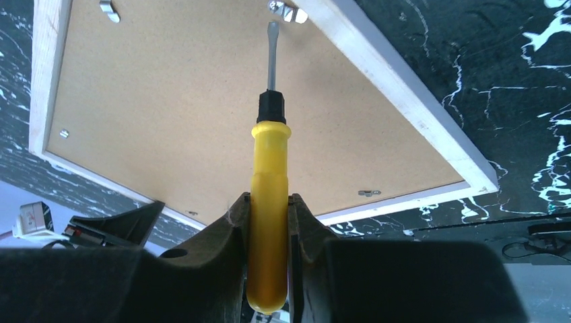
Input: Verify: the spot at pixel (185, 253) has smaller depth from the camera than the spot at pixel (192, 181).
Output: Yes
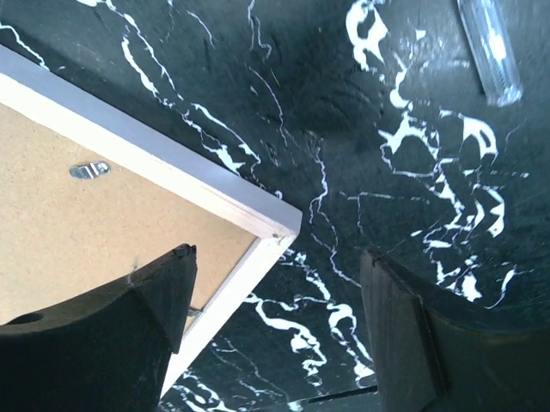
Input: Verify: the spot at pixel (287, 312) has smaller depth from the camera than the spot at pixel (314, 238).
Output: No
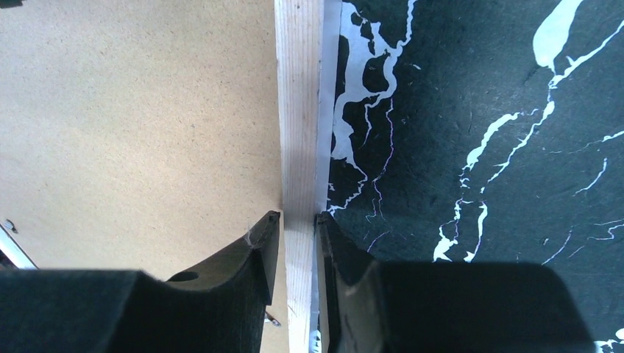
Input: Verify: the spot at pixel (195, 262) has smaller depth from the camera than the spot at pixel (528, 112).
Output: No
